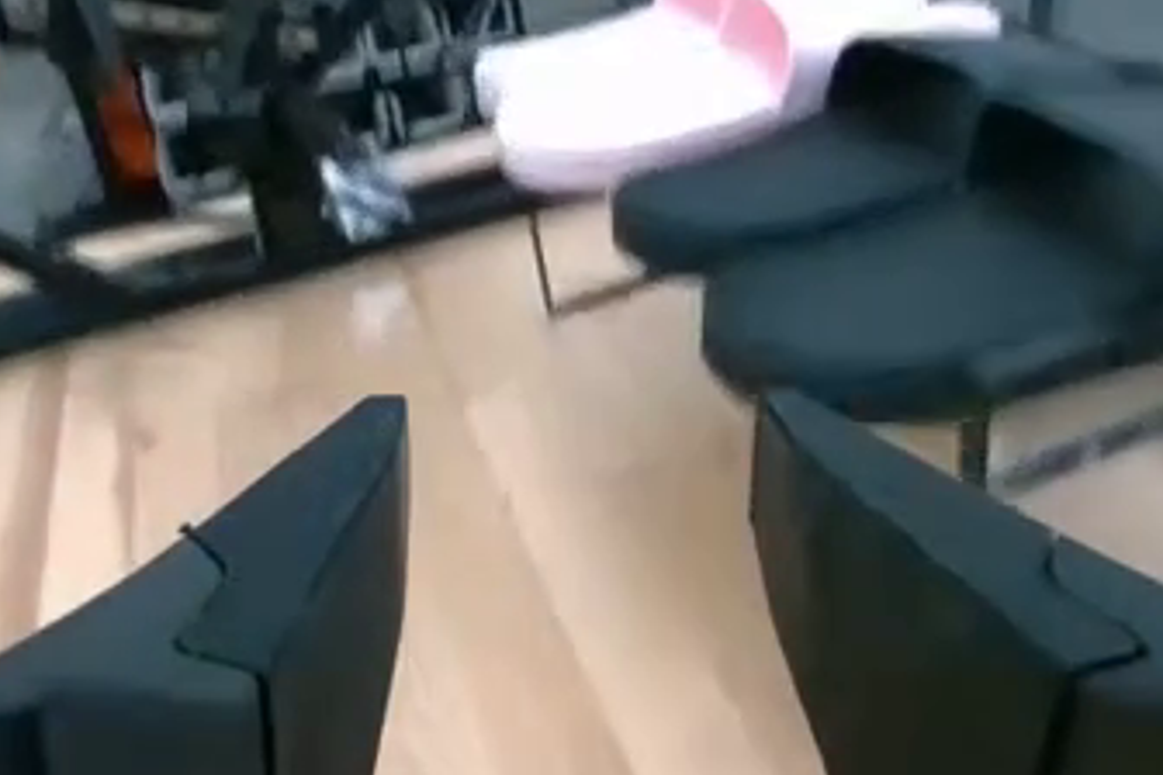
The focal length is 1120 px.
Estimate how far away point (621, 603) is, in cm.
49.8
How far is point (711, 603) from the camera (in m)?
0.49
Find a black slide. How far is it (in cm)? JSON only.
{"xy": [873, 153], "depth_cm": 44.9}
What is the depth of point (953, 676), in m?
0.07
